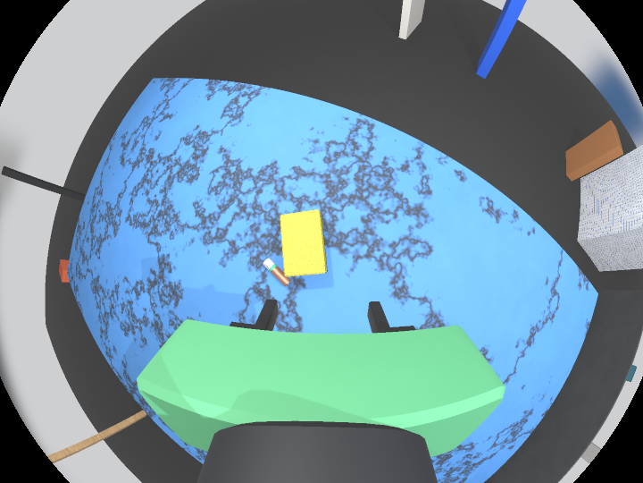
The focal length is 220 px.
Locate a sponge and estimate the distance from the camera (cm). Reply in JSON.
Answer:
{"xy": [303, 243], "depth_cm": 30.1}

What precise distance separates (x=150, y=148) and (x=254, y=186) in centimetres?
39.3

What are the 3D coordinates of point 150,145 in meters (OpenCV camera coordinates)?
(-0.476, -0.267, 0.429)

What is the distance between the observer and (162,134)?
0.43 meters

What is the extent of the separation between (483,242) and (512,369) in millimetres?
265

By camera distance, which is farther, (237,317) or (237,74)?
(237,74)

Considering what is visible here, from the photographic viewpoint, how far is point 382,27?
1.09 metres

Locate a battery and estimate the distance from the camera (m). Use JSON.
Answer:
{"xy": [277, 272], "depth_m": 0.318}

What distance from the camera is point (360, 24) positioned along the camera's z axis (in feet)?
3.67

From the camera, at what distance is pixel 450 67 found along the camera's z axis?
0.97 m

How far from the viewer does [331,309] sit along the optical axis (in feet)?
1.03

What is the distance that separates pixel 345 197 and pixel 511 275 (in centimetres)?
32.8

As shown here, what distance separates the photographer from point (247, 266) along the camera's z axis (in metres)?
0.34

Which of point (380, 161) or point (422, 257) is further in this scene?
point (380, 161)

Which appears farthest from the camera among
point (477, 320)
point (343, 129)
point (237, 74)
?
point (237, 74)

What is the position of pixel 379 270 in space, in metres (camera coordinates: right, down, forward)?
(0.087, 0.043, 0.311)

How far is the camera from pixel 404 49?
103.0 cm

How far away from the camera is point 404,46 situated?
3.393 ft

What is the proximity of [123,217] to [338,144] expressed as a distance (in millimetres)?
579
